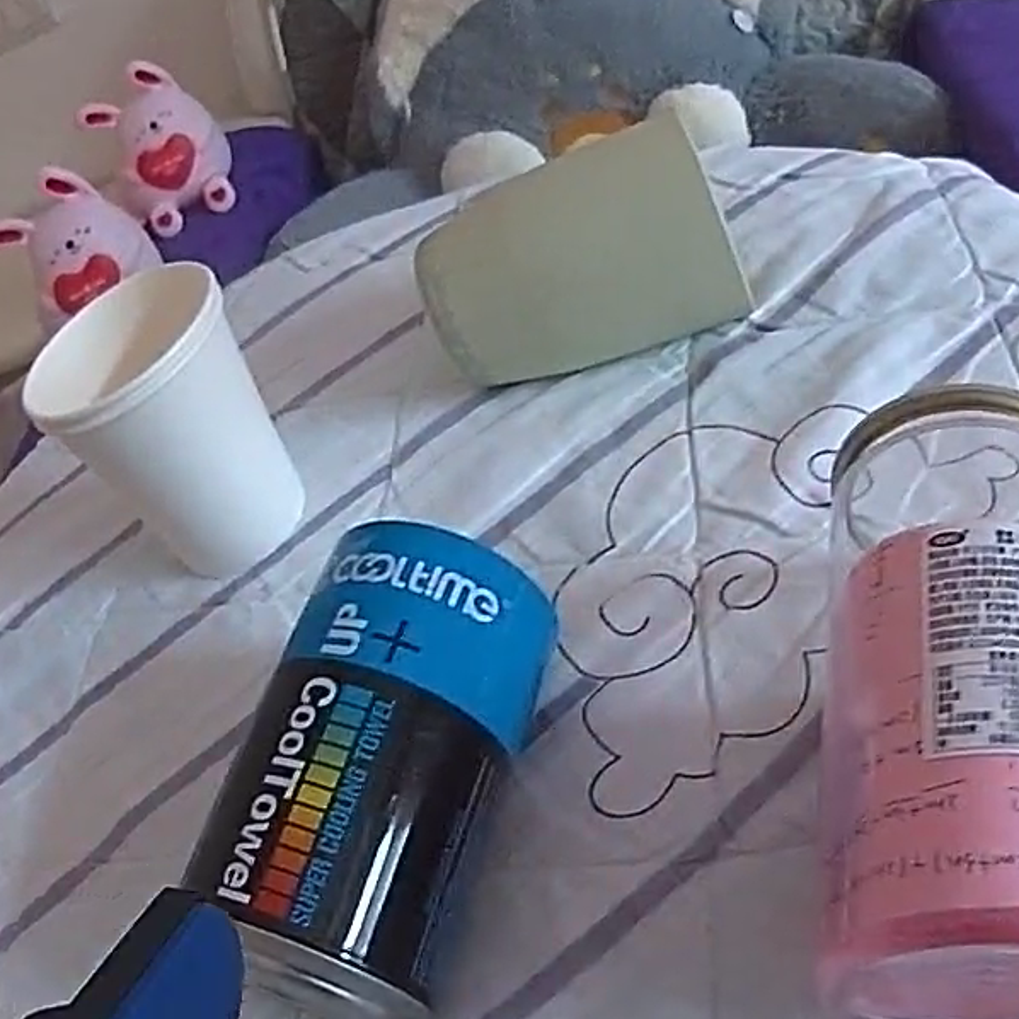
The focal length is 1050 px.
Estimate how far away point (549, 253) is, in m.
0.331
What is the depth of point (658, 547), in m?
0.313
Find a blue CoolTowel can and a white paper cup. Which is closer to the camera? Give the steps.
Blue CoolTowel can: at (402, 692), depth ≈ 22.9 cm
White paper cup: at (147, 384), depth ≈ 27.4 cm
Comparison: 22.9 < 27.4
Closer to the camera: blue CoolTowel can
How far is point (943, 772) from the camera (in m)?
0.180
